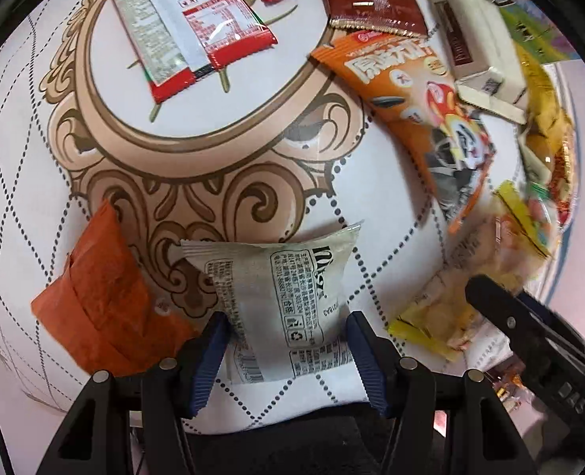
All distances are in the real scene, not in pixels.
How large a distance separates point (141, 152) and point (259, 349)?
101 millimetres

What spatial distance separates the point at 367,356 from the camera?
0.080 metres

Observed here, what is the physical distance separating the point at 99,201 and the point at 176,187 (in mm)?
39

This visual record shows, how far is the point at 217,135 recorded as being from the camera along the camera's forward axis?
88 mm

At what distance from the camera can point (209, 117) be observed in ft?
0.277

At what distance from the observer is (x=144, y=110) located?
76 mm

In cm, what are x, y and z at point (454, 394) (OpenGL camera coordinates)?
(5.4, -5.0, -5.4)

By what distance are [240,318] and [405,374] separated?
0.068 meters

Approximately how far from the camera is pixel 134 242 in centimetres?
9.1

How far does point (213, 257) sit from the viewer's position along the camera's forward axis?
9.4 centimetres

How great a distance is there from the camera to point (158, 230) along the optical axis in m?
0.092

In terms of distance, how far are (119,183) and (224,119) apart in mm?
52

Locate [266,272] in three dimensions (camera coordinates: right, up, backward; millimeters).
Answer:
(-10, -14, -95)

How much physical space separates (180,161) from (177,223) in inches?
1.01

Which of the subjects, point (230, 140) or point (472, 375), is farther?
point (230, 140)

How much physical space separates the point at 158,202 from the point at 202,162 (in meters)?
0.025

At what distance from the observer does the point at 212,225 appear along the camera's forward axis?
0.321ft

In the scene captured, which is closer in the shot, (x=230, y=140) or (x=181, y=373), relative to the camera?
(x=181, y=373)

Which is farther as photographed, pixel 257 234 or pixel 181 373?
pixel 257 234

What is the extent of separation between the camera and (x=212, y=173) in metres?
0.092

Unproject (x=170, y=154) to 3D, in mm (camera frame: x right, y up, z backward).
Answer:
(-49, 34, -85)
